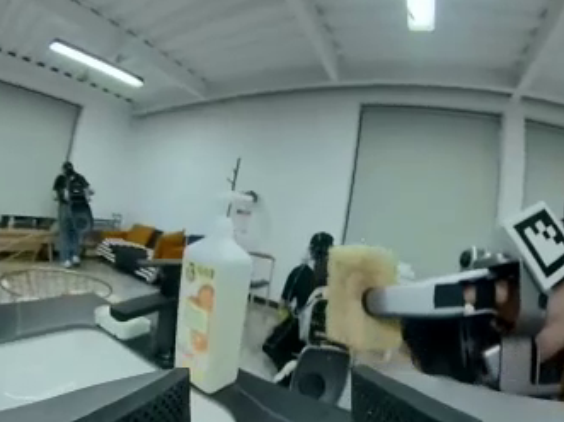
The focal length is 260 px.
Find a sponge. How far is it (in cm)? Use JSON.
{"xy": [356, 268], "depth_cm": 21.5}
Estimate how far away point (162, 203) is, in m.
3.94
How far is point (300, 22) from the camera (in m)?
1.82
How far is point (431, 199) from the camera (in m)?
2.53
